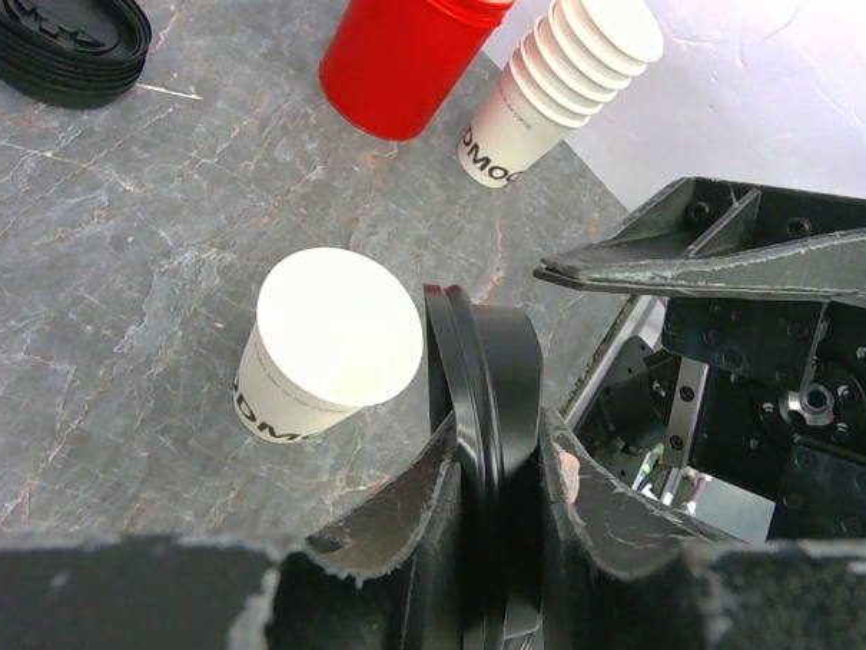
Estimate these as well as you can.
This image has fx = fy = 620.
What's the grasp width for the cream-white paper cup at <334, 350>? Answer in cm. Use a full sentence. The cream-white paper cup at <334, 350> is approximately 8.2 centimeters in width.
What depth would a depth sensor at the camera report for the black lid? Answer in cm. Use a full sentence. Measured from the camera, the black lid is 35.5 centimeters away.
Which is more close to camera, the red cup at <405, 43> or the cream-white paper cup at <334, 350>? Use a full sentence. In the depth comparison of the red cup at <405, 43> and the cream-white paper cup at <334, 350>, the closer one is the cream-white paper cup.
